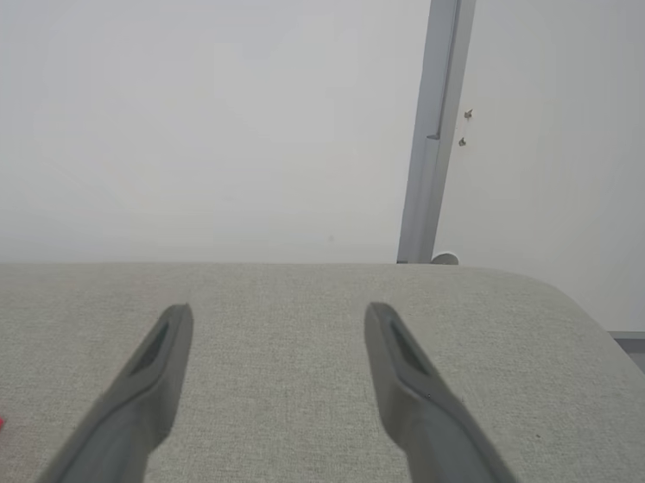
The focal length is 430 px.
Operator: Along the viewing direction, how far away is the spot at pixel (0,259)? In centimeters, please.
Robot: 64.7 cm.
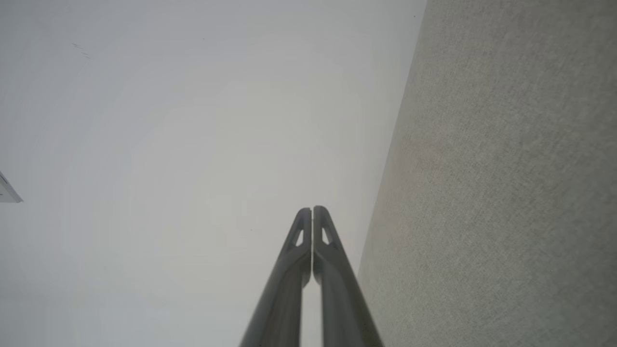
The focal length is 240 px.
Operator: Along the viewing direction, how far away is the spot at pixel (483,258)? In centimeters, please.
Robot: 18.1 cm.
